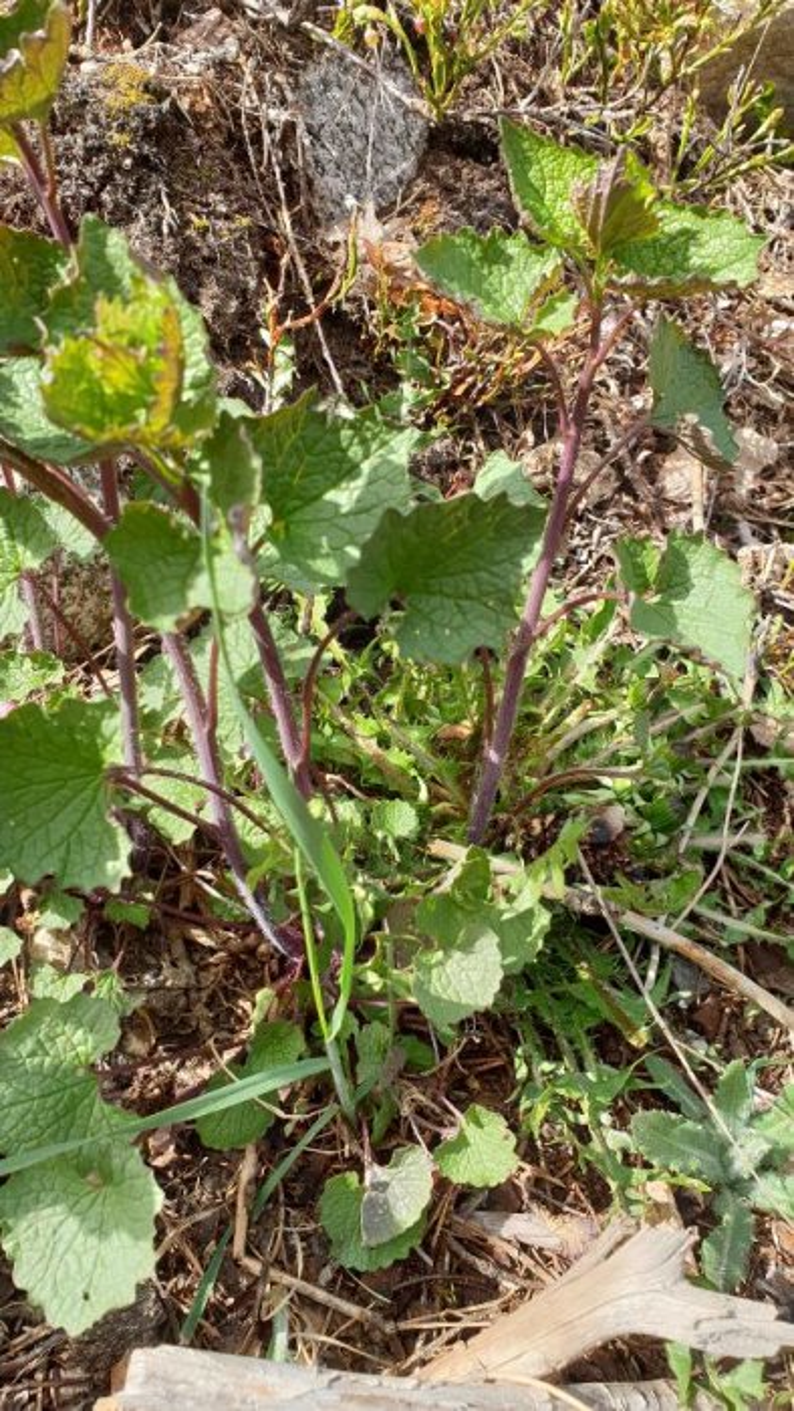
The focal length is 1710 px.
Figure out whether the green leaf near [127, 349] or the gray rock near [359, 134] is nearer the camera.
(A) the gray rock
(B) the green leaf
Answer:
B
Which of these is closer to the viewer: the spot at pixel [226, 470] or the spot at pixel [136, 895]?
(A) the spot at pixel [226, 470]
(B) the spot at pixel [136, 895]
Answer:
A
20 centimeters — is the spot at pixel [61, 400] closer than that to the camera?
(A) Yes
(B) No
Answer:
B
